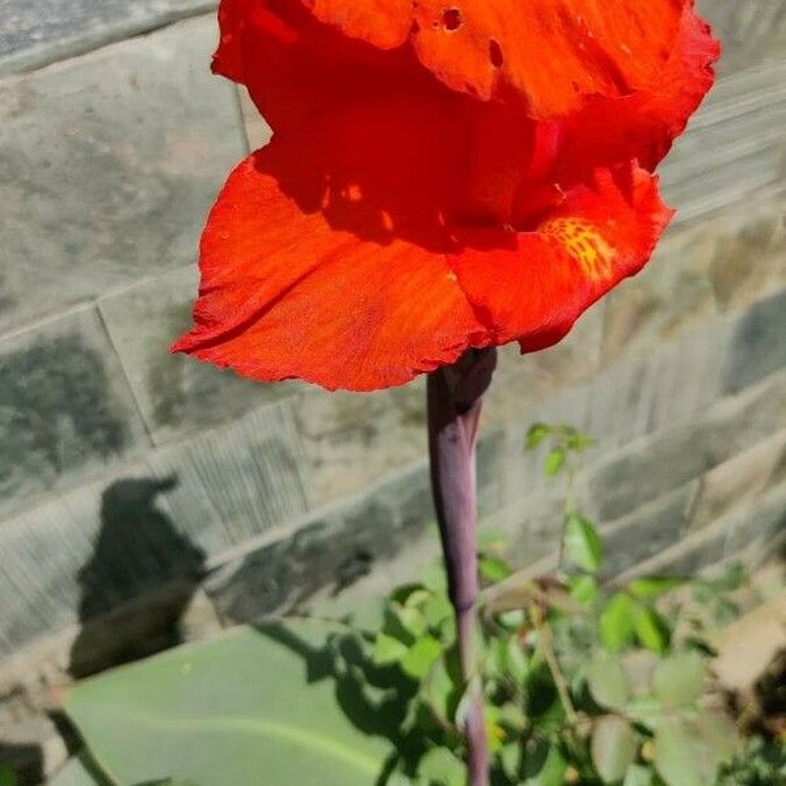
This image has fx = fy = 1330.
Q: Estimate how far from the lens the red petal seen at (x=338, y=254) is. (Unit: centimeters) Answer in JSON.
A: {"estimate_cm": 28.4}
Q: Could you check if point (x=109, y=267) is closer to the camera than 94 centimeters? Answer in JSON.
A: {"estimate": true}
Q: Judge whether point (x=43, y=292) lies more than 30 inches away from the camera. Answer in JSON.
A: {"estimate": false}
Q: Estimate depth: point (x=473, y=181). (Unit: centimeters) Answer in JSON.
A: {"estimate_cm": 28.9}
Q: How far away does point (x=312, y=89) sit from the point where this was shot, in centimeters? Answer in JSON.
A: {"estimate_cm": 27.7}
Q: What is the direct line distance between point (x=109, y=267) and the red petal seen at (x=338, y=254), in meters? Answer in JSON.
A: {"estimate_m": 0.146}
